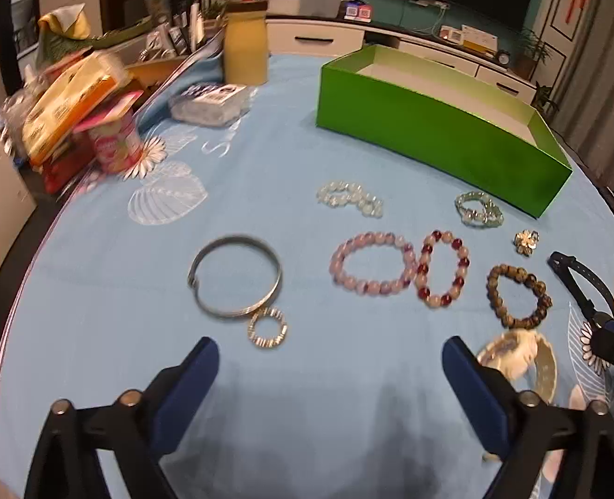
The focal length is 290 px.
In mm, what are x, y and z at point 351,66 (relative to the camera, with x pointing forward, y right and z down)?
(307, 51, -232)

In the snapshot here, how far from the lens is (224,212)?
21.0cm

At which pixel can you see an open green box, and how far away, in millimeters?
[441, 124], 229 millimeters

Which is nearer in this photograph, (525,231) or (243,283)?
(243,283)

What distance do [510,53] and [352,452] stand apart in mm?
2652

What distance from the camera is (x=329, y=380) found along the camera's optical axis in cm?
14.0

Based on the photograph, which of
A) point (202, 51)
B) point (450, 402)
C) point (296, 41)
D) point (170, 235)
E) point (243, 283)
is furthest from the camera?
point (296, 41)

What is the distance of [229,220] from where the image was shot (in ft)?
0.674

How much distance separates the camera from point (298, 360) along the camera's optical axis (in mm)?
147

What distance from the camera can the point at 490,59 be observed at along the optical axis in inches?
54.99

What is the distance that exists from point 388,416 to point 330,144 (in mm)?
245

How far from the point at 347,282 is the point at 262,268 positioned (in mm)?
55

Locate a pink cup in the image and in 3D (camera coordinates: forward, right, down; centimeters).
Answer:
(112, 138), at (21.2, -18.8, -10.6)

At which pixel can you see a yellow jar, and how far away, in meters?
(244, 44), 0.320 meters

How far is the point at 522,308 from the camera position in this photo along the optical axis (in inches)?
6.72

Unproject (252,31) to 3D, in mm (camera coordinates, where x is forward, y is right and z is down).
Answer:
(309, -82, -304)

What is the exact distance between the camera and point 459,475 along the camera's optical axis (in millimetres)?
103

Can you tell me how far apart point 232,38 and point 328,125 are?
209mm

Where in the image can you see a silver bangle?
(235, 283)

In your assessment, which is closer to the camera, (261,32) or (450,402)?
(450,402)

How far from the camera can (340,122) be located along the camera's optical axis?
0.922 ft

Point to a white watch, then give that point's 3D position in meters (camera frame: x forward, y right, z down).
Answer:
[522,359], at (0.108, 0.110, 0.056)

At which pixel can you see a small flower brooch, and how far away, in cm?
(526, 241), 19.9 cm
